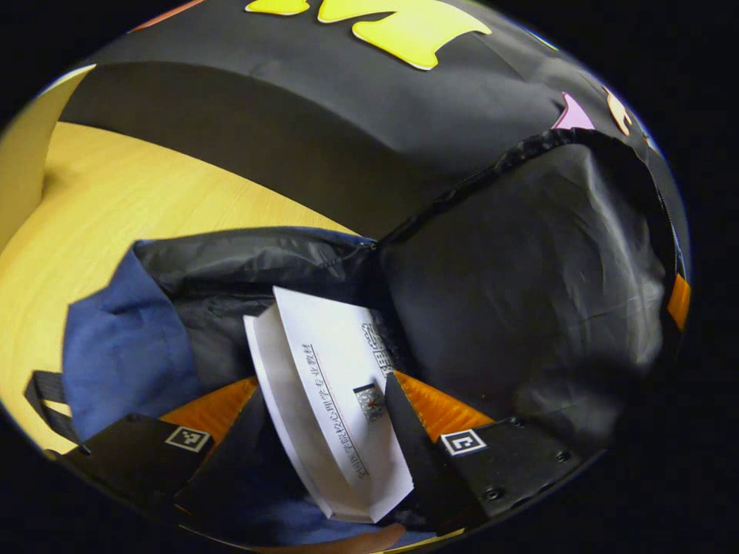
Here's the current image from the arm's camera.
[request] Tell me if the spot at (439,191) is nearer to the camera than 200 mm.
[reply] No.
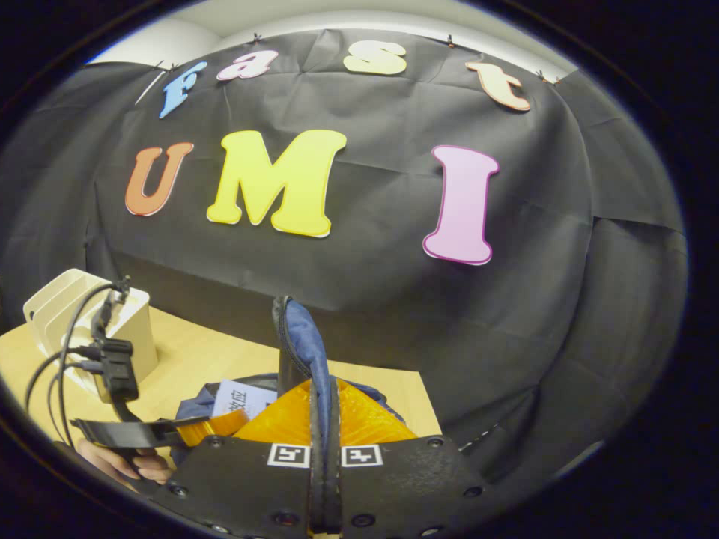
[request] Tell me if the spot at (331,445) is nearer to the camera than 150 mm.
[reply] Yes.
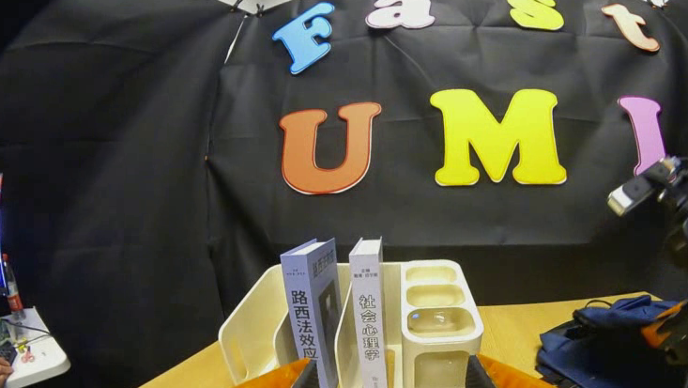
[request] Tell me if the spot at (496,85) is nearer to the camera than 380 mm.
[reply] No.
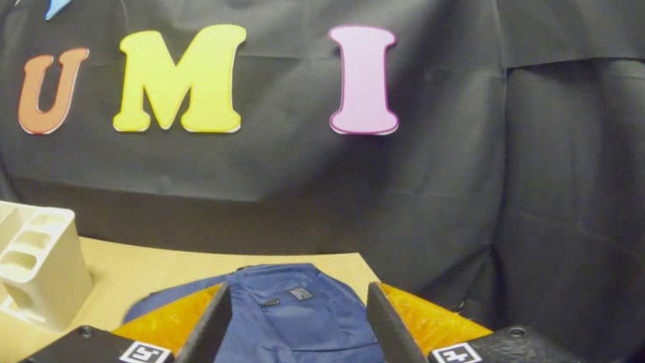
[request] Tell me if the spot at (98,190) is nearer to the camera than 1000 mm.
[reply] Yes.
